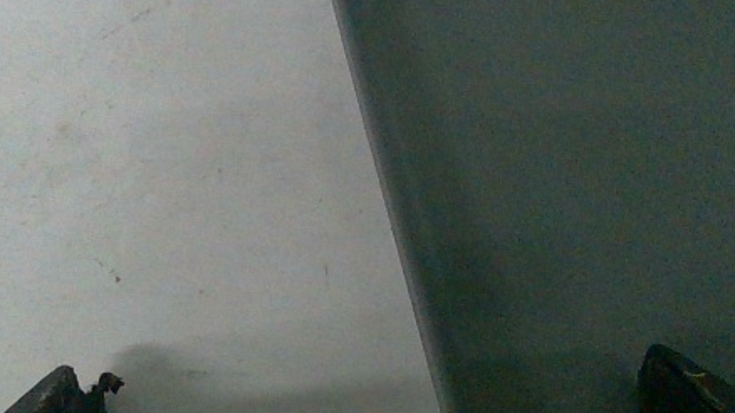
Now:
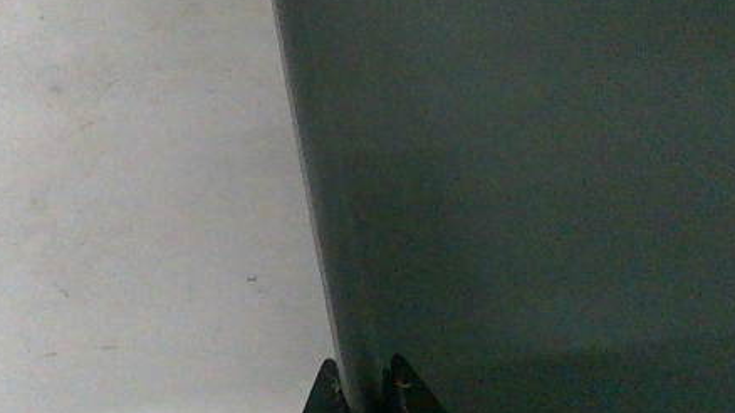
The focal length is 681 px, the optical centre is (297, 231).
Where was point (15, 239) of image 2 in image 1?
[35, 186]
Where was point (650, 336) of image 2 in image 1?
out of view
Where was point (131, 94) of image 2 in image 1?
out of view
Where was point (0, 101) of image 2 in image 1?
out of view
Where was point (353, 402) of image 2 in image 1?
on the gripper
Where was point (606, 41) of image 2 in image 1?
out of view
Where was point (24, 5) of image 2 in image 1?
out of view
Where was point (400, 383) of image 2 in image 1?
on the gripper
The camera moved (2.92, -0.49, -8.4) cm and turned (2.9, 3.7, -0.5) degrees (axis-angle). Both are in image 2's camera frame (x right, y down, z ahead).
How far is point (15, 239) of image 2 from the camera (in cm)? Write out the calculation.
Same point in image 1: (35, 186)
Lens distortion: small
Without the rotation = (35, 186) rotated by (-2.9, -3.7, 0.5) degrees = (-16, 217)
Disparity in x = -16 - 15 = -31 px
Pixels from centre = -16 - 297 = -313 px
Depth = (focal length × move right - pixels from centre × move ahead) / disparity = (681 × 2.92 - (-313) × (-8.4)) / (-31) = (1988.52 - 2629.2) / (-31) = -640.68 / (-31) = 20.7 cm
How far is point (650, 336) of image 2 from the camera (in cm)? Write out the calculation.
Same point in image 1: out of view, so can't triangulate
Estimated depth ≈ 11.0 cm
